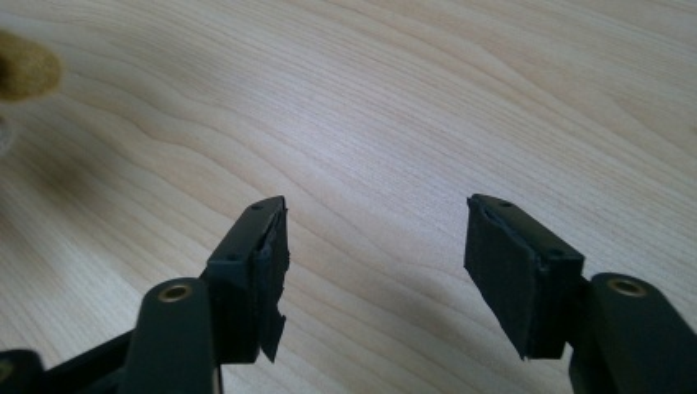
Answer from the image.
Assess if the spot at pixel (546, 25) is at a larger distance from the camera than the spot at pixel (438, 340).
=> yes
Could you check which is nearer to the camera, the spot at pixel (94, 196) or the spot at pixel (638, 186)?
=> the spot at pixel (638, 186)
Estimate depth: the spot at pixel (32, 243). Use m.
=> approx. 0.159 metres
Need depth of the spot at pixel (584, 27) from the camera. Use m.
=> approx. 0.178 metres
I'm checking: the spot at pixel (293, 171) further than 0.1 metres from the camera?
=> yes
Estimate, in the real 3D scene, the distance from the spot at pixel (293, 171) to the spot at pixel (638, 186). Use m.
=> approx. 0.144 metres
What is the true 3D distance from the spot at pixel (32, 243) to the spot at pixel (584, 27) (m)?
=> approx. 0.283 metres
